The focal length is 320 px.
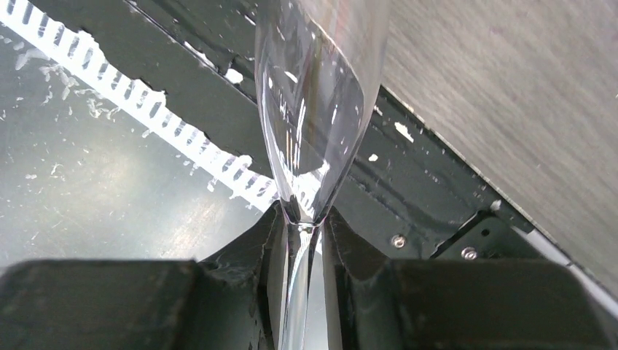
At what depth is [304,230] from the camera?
11.6 cm

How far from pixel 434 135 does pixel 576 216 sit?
13.0cm

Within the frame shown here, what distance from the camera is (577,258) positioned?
0.825 ft

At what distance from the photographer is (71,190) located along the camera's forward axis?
26.1 cm

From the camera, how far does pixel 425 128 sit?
0.727 ft

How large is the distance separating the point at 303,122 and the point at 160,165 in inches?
6.85

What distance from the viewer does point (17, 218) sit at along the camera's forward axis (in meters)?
0.276

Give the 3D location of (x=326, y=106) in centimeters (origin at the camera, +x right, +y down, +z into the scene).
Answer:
(0.5, -2.5, 11.3)

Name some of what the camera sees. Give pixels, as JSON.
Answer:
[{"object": "clear wine glass", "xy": [318, 109]}]

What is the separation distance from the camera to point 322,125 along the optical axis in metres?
0.116

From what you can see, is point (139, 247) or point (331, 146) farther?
point (139, 247)

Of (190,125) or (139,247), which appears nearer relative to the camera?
(190,125)

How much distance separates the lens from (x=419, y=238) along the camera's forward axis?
0.828 feet

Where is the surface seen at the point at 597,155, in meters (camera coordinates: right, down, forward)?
(0.202, -0.014, 0.219)

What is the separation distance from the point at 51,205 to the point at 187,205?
12.2 cm

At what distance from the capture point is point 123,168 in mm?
249

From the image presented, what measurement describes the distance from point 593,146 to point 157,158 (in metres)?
0.317

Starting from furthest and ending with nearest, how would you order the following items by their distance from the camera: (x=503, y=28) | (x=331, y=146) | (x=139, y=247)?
(x=139, y=247) → (x=503, y=28) → (x=331, y=146)
